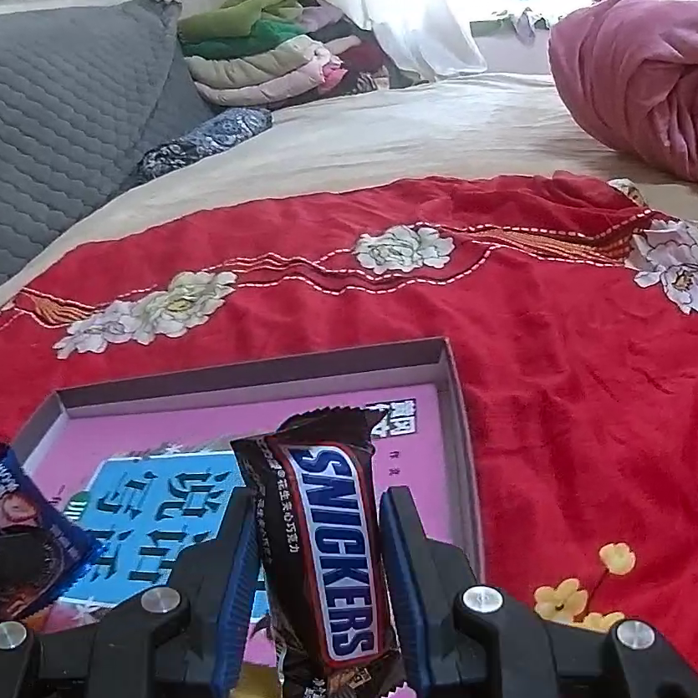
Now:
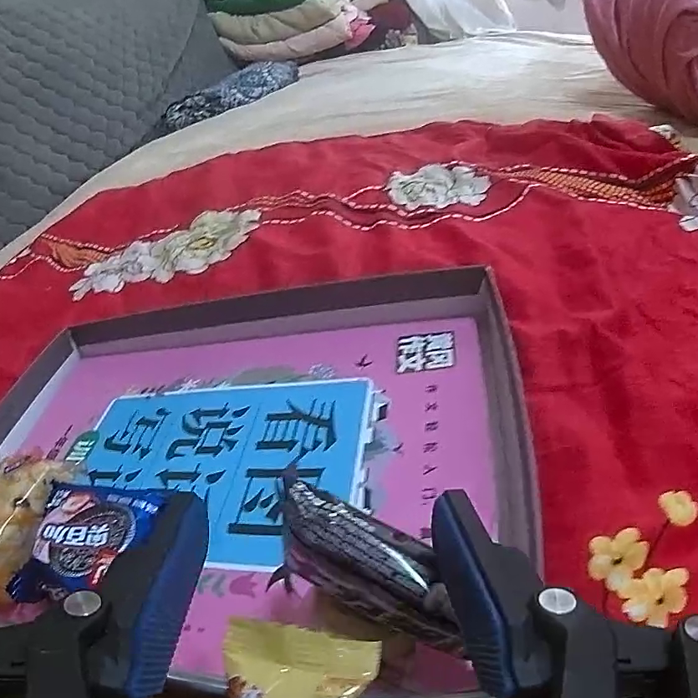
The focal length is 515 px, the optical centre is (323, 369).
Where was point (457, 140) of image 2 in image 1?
[424, 199]
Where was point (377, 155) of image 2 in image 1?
[347, 214]
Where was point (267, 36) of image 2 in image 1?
[241, 81]
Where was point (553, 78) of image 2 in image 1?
[520, 126]
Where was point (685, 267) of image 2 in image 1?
[636, 326]
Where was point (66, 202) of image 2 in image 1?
[46, 253]
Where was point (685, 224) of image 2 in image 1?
[640, 280]
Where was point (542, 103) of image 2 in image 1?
[508, 153]
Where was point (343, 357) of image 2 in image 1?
hidden
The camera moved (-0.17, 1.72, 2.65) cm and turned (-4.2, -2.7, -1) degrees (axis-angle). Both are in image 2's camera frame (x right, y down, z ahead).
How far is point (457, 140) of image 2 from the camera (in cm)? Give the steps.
In image 1: (424, 199)
Lens distortion: too large to triangulate
Depth ≈ 51.3 cm
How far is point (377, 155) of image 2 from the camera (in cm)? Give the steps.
In image 1: (347, 214)
Lens distortion: too large to triangulate
Depth ≈ 53.0 cm
